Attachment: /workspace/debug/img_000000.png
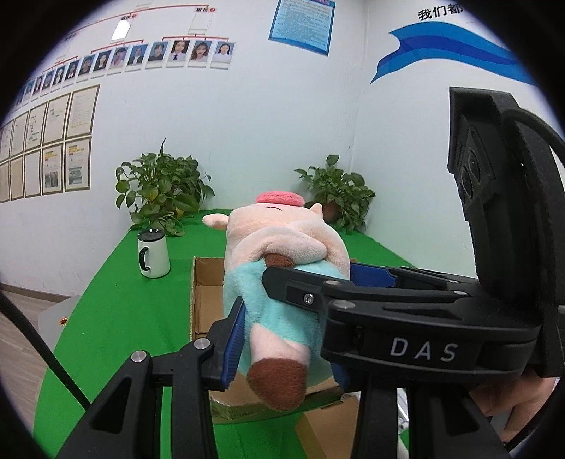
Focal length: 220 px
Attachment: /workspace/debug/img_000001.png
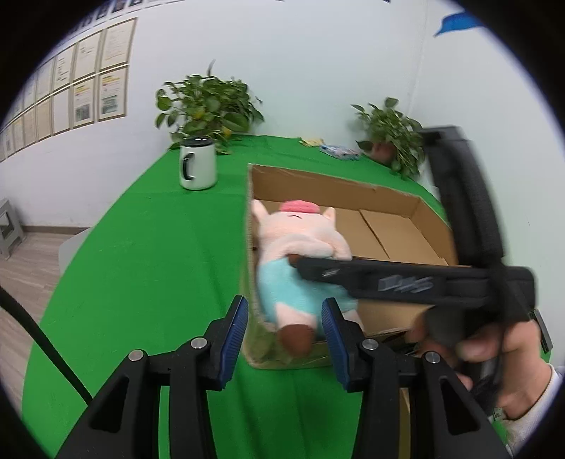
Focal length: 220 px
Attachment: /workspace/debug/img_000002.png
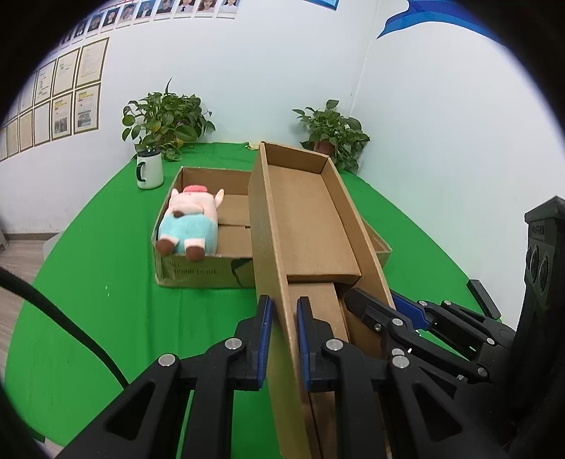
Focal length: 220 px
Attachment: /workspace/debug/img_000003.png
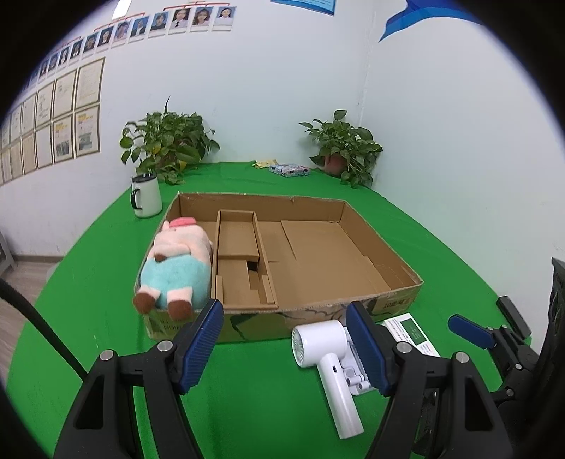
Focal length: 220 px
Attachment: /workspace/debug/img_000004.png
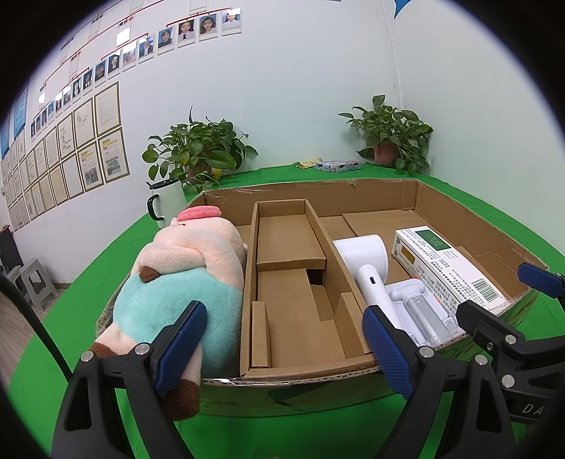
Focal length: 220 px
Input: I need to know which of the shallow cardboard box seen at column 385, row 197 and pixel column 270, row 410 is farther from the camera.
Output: I think the shallow cardboard box seen at column 385, row 197.
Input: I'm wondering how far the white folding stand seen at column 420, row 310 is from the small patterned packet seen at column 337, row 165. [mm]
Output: The distance is about 791 mm.
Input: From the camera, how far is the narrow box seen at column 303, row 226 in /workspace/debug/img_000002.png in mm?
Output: 179 mm, roughly.
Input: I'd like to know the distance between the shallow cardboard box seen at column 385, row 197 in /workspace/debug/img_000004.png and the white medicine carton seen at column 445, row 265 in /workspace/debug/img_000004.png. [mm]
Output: Best guess: 247 mm.
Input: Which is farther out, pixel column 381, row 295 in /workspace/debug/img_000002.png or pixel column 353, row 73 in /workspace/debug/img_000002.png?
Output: Pixel column 353, row 73 in /workspace/debug/img_000002.png, I'd say.
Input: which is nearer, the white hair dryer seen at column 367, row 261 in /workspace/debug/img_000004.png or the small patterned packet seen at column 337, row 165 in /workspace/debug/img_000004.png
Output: The white hair dryer, I think.
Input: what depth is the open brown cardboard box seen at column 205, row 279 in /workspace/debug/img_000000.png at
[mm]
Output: Somewhere near 492 mm.
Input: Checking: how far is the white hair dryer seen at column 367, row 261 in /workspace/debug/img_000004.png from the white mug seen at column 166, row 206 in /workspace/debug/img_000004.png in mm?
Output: Straight line: 426 mm.
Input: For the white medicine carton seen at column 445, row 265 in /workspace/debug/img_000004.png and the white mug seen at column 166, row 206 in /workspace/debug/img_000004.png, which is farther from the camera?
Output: The white mug is further away.
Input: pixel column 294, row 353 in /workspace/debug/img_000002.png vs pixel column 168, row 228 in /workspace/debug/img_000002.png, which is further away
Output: I'd go with pixel column 168, row 228 in /workspace/debug/img_000002.png.
